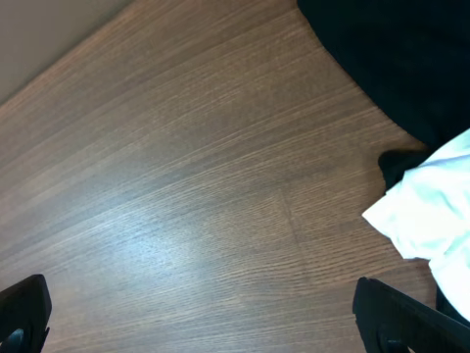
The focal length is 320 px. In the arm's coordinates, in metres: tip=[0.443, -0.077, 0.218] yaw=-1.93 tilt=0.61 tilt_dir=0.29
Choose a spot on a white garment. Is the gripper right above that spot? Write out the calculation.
White garment: pixel (449, 214)
Where the gripper would land: (302, 223)
Error right in the image ≈ 0.111 m
Error up in the image ≈ 0.015 m
Image right, in the arm's axes = (cos(yaw), sin(yaw)) = (cos(-1.93), sin(-1.93)) = (-0.352, -0.936)
Image up, in the arm's axes = (-sin(yaw), cos(yaw)) = (0.936, -0.352)
Move = error right × image right + error up × image up = 0.111 × (-0.352, -0.936) + 0.015 × (0.936, -0.352) = (-0.025, -0.109) m
Goal = tip + move = (0.443, -0.077) + (-0.025, -0.109) = (0.418, -0.186) m
Distance to move = √((-0.025)² + (-0.109)²) = 0.112 m
Lined up (within 0.02 m)? 0.112 ≥ 0.02, so no
